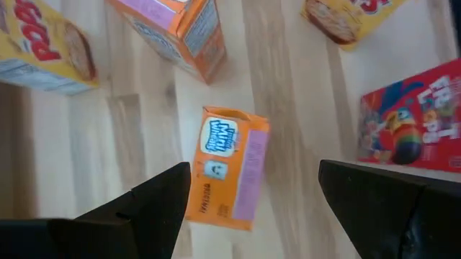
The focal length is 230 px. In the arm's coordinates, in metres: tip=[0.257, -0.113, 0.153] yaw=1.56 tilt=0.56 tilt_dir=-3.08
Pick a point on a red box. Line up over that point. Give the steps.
Red box: at (410, 129)
Where the gripper would land: (252, 174)
Offset right in the image: about 0.126 m
Offset up in the image: about 0.034 m
Image right, in the arm's axes = (cos(yaw), sin(yaw)) = (cos(1.56), sin(1.56)) = (0.011, 1.000)
Image up, in the arm's axes = (-sin(yaw), cos(yaw)) = (-1.000, 0.011)
Move = offset right * image right + offset up * image up = 0.126 * (0.011, 1.000) + 0.034 * (-1.000, 0.011) = (-0.033, 0.126) m
Goal = tip + move = (0.257, -0.113) + (-0.033, 0.126) = (0.224, 0.013) m
Length of the move = sqrt((-0.033)^2 + 0.126^2) = 0.130 m
Lined up already (within 0.02 m)? 0.130 >= 0.02, so no
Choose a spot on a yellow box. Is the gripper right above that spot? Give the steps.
Yellow box: at (43, 43)
Where the gripper would land: (252, 174)
Offset right in the image: about -0.180 m
Offset up in the image: about 0.116 m
Image right, in the arm's axes = (cos(yaw), sin(yaw)) = (cos(1.56), sin(1.56)) = (0.011, 1.000)
Image up, in the arm's axes = (-sin(yaw), cos(yaw)) = (-1.000, 0.011)
Move = offset right * image right + offset up * image up = -0.180 * (0.011, 1.000) + 0.116 * (-1.000, 0.011) = (-0.118, -0.179) m
Goal = tip + move = (0.257, -0.113) + (-0.118, -0.179) = (0.139, -0.292) m
Length of the move = sqrt((-0.118)^2 + (-0.179)^2) = 0.214 m
Lined up (within 0.02 m)? 0.214 >= 0.02, so no
